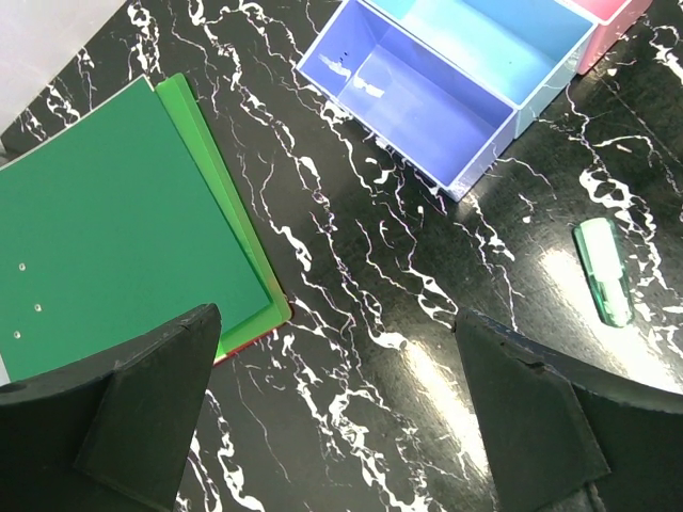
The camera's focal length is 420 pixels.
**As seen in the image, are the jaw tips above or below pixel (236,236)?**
below

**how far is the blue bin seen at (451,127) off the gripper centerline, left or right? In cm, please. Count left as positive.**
-9.8

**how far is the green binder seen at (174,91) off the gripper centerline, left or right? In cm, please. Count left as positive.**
19.4

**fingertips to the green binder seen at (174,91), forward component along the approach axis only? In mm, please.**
371

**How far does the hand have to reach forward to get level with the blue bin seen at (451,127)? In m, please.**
0.249

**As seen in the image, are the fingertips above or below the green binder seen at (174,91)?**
below

